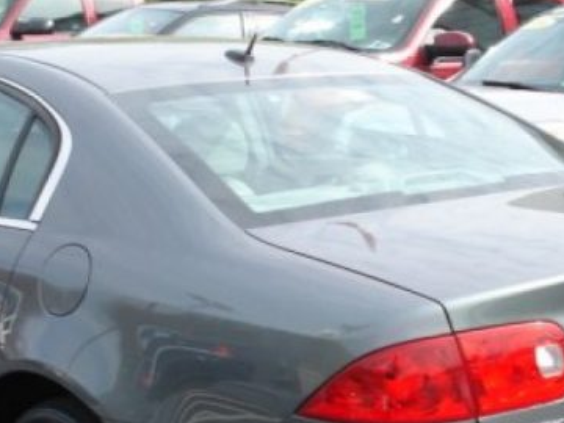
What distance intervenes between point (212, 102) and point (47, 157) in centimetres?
49

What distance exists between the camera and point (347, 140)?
3.91m

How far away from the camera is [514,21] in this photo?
1218cm

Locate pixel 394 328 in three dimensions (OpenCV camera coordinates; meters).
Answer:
(0.23, 0.24, 2.82)

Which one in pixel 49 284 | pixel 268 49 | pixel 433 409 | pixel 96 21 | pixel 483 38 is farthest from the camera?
pixel 96 21

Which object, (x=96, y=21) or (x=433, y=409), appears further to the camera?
(x=96, y=21)

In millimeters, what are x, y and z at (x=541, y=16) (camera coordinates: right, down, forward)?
(1721, -1292, 9266)

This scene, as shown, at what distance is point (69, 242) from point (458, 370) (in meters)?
1.16

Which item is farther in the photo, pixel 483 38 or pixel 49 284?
pixel 483 38

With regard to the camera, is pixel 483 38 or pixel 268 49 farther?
pixel 483 38

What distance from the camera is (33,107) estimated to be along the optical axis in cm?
389

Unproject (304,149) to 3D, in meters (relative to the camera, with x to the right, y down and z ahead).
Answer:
(0.06, -0.17, 3.81)

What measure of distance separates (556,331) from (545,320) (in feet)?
0.11

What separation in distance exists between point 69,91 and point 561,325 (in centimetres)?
158

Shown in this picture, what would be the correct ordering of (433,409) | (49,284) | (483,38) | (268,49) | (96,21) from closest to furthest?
1. (433,409)
2. (49,284)
3. (268,49)
4. (483,38)
5. (96,21)

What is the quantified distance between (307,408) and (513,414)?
0.43 m

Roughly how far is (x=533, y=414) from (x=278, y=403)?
54 cm

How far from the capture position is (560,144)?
4.39 metres

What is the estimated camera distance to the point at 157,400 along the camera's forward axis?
3095 mm

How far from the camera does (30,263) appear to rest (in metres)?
3.55

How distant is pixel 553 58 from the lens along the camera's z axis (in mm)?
8611

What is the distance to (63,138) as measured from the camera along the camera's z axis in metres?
3.73

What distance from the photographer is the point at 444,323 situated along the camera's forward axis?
2838 mm
